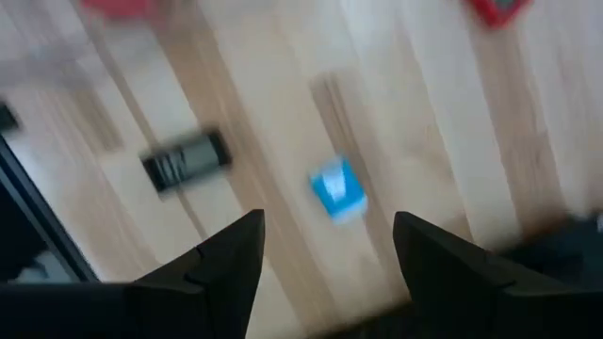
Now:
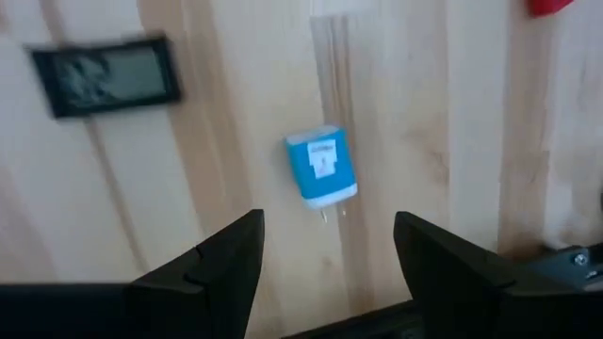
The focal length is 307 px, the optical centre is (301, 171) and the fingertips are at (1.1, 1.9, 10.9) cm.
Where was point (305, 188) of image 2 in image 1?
[328, 207]
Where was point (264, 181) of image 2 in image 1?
[300, 206]
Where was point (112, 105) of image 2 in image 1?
[188, 177]
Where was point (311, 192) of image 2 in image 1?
[332, 208]
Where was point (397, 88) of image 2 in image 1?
[387, 115]
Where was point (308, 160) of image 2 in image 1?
[324, 186]
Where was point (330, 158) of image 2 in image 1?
[340, 181]
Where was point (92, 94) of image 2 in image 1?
[177, 175]
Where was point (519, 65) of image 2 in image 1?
[492, 70]
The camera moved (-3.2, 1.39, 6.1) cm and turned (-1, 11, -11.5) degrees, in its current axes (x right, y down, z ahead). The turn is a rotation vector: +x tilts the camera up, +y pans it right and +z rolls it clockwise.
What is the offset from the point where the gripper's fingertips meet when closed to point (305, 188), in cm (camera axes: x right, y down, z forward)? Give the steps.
Same point in image 1: (328, 207)
Lens distortion: small
Corrected for the turn = (328, 207) rotated by (1, -11, 11.5) degrees = (262, 200)
Disparity in x = 262 - 305 = -43 px
Pixels from centre = 262 - 301 = -39 px
Depth = (focal length * move right - pixels from centre * move ahead) / disparity = (307 * (-3.2) - (-39) * 6.1) / (-43) = (-982.4 - (-237.9)) / (-43) = -744.5 / (-43) = 17.3 cm
Right of the camera = (x - centre x) * depth / focal length = (305 - 301) * 17.3 / 307 = 0.2 cm
Down from the camera = (y - centre y) * depth / focal length = (188 - 171) * 17.3 / 307 = 1.0 cm
Offset = (right, down, depth) - fingertips = (0.2, 1.0, 17.3) - (1.1, 1.9, 10.9) = (-0.9, -0.9, 6.4) cm
Between the fingers? no
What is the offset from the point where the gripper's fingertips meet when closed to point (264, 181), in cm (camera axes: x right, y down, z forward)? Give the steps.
Same point in image 1: (300, 206)
Lens distortion: small
Corrected for the turn = (300, 206) rotated by (1, -11, 11.5) degrees = (234, 194)
Disparity in x = 234 - 264 = -30 px
Pixels from centre = 234 - 301 = -67 px
Depth = (focal length * move right - pixels from centre * move ahead) / disparity = (307 * (-3.2) - (-67) * 6.1) / (-30) = (-982.4 - (-408.7)) / (-30) = -573.7 / (-30) = 19.1 cm
Right of the camera = (x - centre x) * depth / focal length = (264 - 301) * 19.1 / 307 = -2.3 cm
Down from the camera = (y - centre y) * depth / focal length = (181 - 171) * 19.1 / 307 = 0.6 cm
Offset = (right, down, depth) - fingertips = (-2.3, 0.6, 19.1) - (1.1, 1.9, 10.9) = (-3.4, -1.3, 8.2) cm
Between the fingers? no
